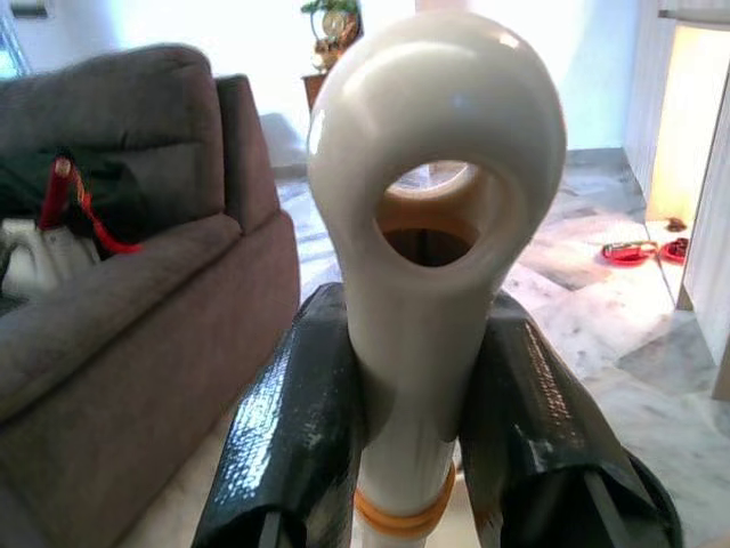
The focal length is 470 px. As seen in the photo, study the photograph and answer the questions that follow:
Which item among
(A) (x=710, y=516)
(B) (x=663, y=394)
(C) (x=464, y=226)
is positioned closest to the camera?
(C) (x=464, y=226)

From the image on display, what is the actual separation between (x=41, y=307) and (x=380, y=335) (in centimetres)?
97.9

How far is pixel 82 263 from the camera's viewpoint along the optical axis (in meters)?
0.980

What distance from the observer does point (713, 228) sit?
3.651 feet

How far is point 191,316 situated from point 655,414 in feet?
3.385

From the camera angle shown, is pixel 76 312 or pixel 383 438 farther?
pixel 76 312

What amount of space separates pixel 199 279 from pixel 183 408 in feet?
0.888

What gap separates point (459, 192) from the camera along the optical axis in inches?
2.61

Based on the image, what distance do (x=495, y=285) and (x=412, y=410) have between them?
0.083ft

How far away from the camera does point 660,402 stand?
105.7cm

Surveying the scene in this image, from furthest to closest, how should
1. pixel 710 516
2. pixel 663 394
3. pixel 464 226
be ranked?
pixel 663 394 → pixel 710 516 → pixel 464 226

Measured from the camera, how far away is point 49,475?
80.1 centimetres

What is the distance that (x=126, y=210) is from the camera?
949 mm

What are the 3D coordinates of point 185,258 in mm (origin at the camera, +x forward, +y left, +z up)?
(946, 377, 30)

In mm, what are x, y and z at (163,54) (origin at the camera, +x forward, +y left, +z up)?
(982, 438, 466)

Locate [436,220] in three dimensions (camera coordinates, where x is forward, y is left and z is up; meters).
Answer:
(0.068, -0.010, 0.008)

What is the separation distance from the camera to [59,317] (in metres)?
0.826

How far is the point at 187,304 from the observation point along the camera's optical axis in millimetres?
943

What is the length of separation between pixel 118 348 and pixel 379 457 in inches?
35.26

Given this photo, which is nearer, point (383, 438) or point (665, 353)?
point (383, 438)

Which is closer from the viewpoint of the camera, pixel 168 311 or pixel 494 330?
pixel 494 330

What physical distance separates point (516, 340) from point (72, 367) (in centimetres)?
93.9

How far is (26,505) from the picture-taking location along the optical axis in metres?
0.792
